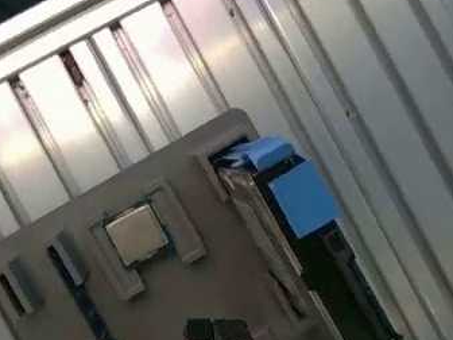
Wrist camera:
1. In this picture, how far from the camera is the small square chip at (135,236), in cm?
Approximately 35.1 centimeters.
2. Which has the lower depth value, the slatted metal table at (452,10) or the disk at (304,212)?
The disk.
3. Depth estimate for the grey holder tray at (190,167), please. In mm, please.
Approximately 366 millimeters.
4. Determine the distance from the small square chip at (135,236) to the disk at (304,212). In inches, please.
Approximately 6.3 inches.
